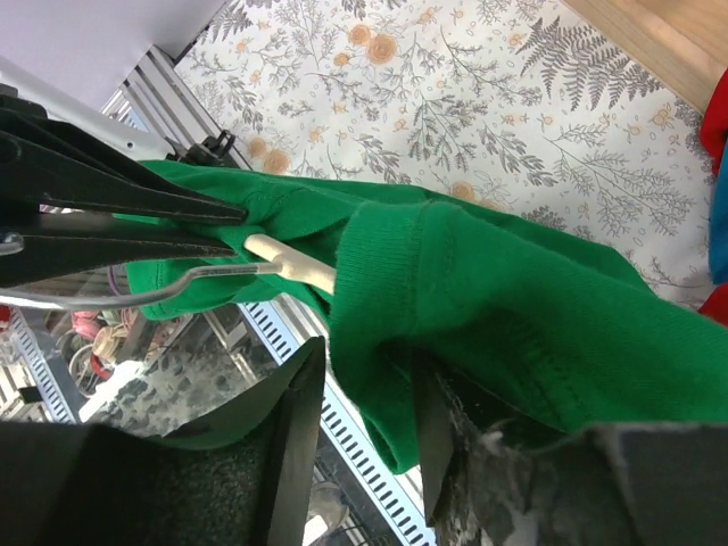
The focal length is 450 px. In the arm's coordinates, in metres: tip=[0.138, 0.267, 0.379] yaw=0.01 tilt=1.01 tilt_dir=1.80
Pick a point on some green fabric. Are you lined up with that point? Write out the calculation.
Green fabric: at (529, 306)
Spot straight below the gripper: (478, 325)
Error right in the image: about 0.052 m
Error up in the image: about 0.007 m
Image right, in the arm's axes = (cos(yaw), sin(yaw)) = (cos(0.01), sin(0.01)) = (1.000, 0.010)
Image up, in the arm's axes = (-sin(yaw), cos(yaw)) = (-0.010, 1.000)
Move = error right * image right + error up * image up = 0.052 * (1.000, 0.010) + 0.007 * (-0.010, 1.000) = (0.052, 0.008) m
Target = tip + move = (0.138, 0.267) + (0.052, 0.008) = (0.190, 0.275) m
Length of the move = sqrt(0.052^2 + 0.008^2) = 0.053 m
Lined up (within 0.02 m)? 0.053 >= 0.02, so no
